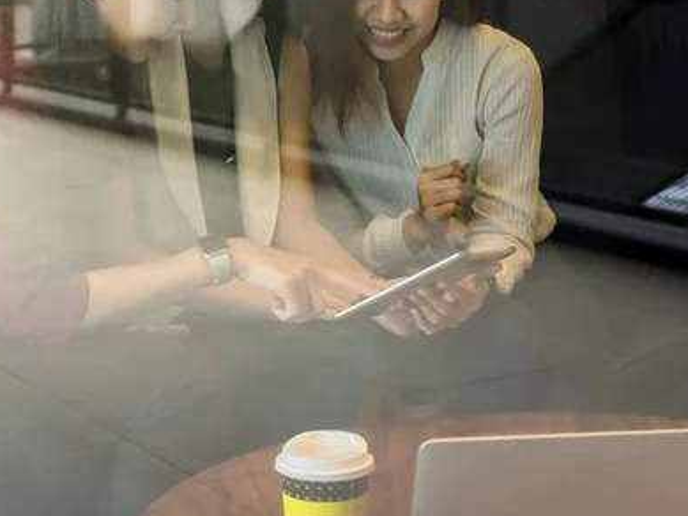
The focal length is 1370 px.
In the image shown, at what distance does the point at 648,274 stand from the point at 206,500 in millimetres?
1467

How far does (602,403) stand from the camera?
216 cm

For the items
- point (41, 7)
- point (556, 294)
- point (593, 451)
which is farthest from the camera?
point (556, 294)

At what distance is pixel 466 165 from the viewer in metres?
1.74

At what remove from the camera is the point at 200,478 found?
3.85 ft

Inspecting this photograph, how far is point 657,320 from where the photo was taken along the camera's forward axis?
242 cm

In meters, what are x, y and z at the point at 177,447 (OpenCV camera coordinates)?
(-0.20, 0.23, 1.66)

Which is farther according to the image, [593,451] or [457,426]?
[457,426]

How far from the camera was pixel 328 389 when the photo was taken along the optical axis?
5.61ft

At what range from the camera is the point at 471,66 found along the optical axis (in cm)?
174

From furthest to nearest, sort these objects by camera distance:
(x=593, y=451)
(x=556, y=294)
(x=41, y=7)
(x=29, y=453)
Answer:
(x=556, y=294)
(x=29, y=453)
(x=41, y=7)
(x=593, y=451)

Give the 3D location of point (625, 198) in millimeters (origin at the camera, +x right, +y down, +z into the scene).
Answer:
(470, -99, 2278)

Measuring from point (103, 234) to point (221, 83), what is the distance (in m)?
0.21

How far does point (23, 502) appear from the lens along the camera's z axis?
5.21 ft

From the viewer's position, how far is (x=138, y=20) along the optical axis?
137 centimetres

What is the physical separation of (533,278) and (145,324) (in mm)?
650

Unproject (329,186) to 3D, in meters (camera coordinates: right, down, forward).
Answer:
(-0.02, -0.08, 1.62)

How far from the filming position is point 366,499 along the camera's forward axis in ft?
3.34

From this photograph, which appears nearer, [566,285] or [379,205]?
[379,205]

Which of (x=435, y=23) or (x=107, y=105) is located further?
(x=435, y=23)

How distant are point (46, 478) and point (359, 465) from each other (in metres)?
0.72

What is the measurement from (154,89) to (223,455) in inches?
18.5

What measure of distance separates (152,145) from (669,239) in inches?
54.3
